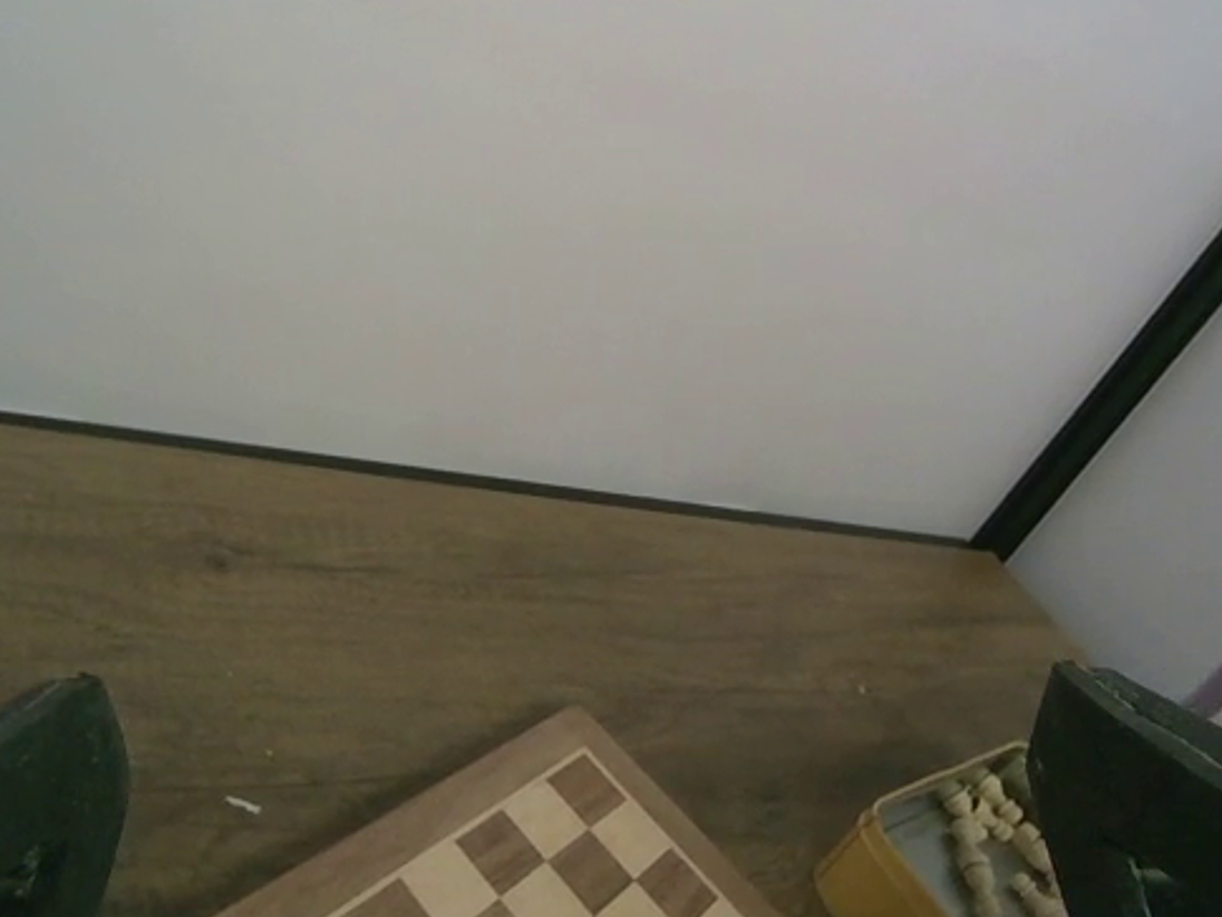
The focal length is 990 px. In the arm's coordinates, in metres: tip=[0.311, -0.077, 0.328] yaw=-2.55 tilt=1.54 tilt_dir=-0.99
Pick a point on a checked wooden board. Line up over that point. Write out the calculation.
Checked wooden board: at (548, 857)
Spot straight below the gripper: below the picture
Offset right in the picture ≈ 0.114 m
Offset up in the picture ≈ 0.220 m
Picture right, in the arm's axes = (cos(yaw), sin(yaw)) = (cos(-2.55), sin(-2.55)) = (-0.830, -0.558)
Picture up, in the arm's axes = (-sin(yaw), cos(yaw)) = (0.558, -0.830)
Move = offset right × picture right + offset up × picture up = 0.114 × (-0.830, -0.558) + 0.220 × (0.558, -0.830) = (0.028, -0.246) m
Goal = tip + move = (0.311, -0.077) + (0.028, -0.246) = (0.339, -0.323) m
Distance to move = √(0.028² + (-0.246)²) = 0.248 m
Lined up before the move (within 0.02 m)? 0.248 ≥ 0.02, so no
